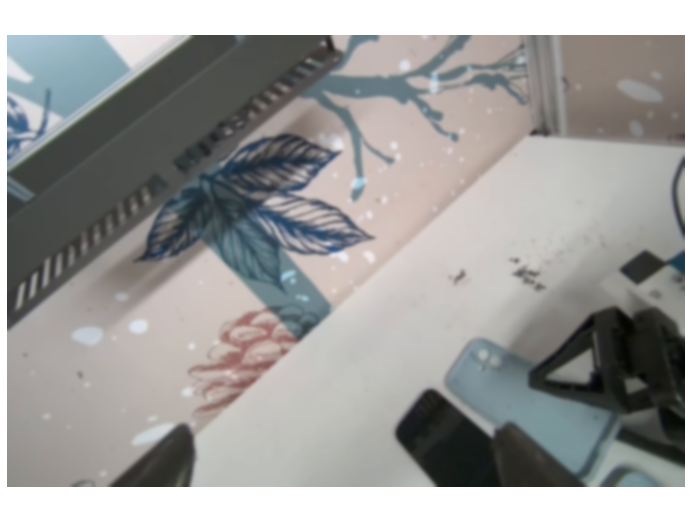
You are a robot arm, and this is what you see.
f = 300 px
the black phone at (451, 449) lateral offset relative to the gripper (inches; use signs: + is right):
+4.5
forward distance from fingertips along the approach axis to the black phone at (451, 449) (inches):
5.6
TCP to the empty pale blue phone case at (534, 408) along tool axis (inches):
6.1
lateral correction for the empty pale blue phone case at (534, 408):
right
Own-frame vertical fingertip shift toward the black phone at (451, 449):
down
